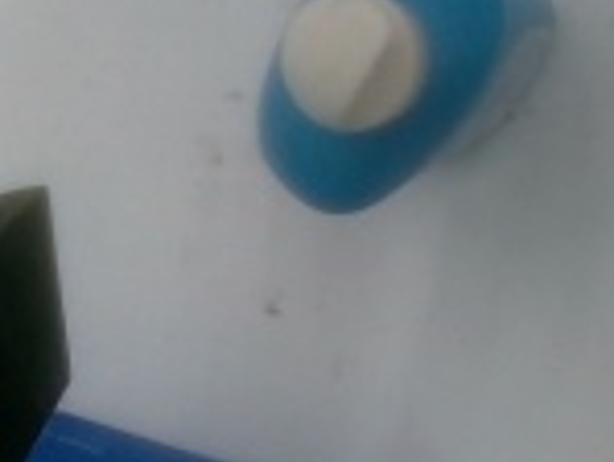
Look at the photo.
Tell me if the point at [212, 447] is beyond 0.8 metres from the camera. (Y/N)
N.

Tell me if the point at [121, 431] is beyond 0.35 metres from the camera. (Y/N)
Y.

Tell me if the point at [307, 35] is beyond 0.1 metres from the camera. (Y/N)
Y.

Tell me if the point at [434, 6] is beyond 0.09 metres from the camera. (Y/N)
Y.

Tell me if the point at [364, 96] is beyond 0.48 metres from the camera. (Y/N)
N.

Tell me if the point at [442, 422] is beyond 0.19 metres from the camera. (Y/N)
Y.

